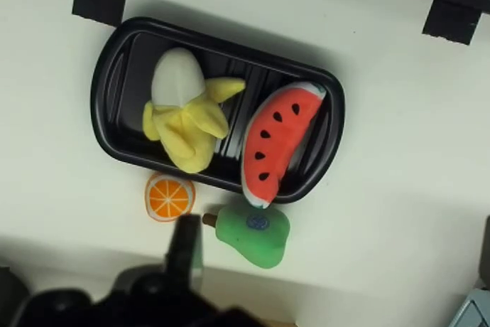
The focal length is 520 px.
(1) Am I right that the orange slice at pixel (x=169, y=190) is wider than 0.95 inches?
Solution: Yes
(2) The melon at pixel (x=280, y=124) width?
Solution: 2.1 inches
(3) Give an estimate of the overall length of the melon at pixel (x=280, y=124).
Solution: 5.0 inches
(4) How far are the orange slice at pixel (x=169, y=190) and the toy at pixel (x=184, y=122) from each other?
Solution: 3.4 inches
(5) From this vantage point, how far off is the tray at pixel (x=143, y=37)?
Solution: 20.4 inches
